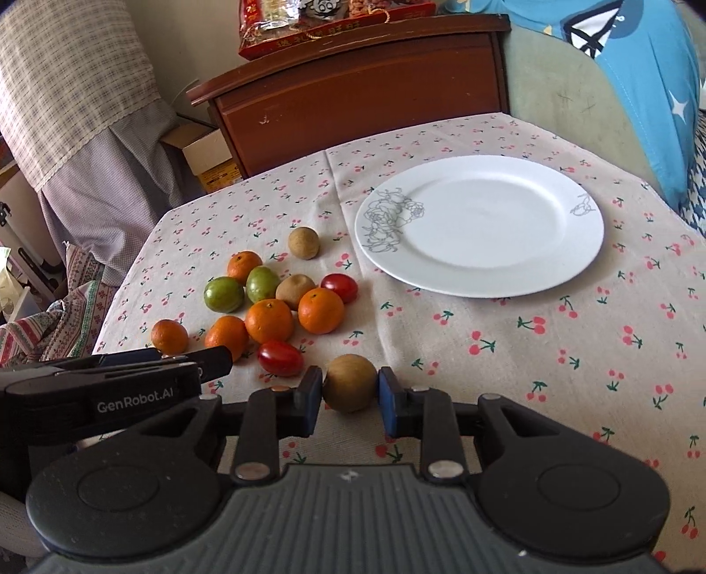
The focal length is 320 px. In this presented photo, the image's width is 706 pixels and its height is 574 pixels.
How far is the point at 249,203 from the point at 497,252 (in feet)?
1.02

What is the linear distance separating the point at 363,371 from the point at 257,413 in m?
0.07

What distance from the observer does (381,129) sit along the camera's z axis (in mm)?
454

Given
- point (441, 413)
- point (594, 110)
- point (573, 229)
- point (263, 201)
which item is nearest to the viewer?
point (441, 413)

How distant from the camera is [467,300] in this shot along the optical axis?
0.20 m

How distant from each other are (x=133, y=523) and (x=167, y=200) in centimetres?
68.4

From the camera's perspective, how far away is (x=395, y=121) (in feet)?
1.47

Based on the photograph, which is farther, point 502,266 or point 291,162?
point 291,162

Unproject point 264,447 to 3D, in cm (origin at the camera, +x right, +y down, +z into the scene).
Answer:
(-1.8, 3.3, 6.5)

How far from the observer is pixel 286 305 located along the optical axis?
217 mm

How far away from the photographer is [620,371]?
12.9 centimetres

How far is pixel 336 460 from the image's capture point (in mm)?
148

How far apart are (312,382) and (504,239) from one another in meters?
0.18

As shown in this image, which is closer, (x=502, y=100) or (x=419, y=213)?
(x=419, y=213)

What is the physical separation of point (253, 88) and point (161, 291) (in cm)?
31.8

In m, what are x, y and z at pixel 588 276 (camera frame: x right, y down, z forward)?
(0.162, -0.014, 0.178)

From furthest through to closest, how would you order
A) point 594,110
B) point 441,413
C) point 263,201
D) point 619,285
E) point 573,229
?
point 263,201 → point 594,110 → point 573,229 → point 619,285 → point 441,413

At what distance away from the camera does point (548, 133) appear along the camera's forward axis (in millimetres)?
329

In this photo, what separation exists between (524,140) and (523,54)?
147mm

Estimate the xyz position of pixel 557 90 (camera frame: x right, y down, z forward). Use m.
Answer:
(0.262, -0.259, 0.289)

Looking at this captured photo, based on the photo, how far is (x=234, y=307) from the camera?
248mm

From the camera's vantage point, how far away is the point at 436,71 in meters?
0.39

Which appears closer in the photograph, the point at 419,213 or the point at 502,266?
the point at 502,266
